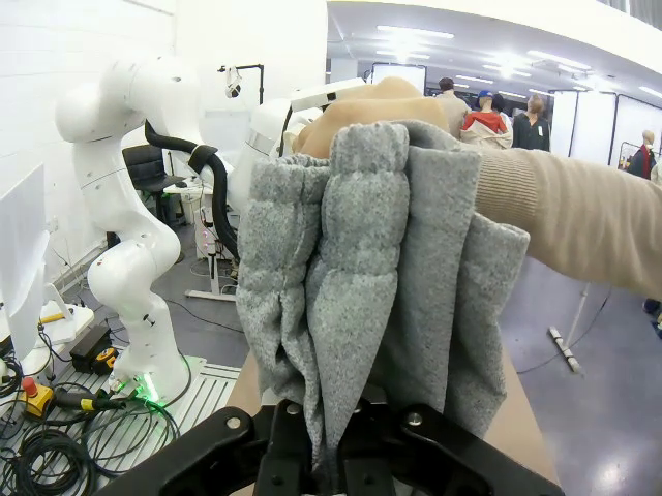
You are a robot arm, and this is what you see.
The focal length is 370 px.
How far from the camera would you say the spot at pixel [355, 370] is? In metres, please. approx. 0.09 meters
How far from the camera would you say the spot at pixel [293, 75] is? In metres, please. approx. 3.70 meters
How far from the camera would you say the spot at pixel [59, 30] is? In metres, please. approx. 1.86 meters
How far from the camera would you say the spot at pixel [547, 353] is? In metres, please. approx. 2.14 meters
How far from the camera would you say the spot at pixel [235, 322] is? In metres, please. approx. 2.42 meters
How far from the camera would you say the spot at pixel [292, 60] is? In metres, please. approx. 3.63 meters
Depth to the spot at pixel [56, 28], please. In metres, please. approx. 1.82 meters
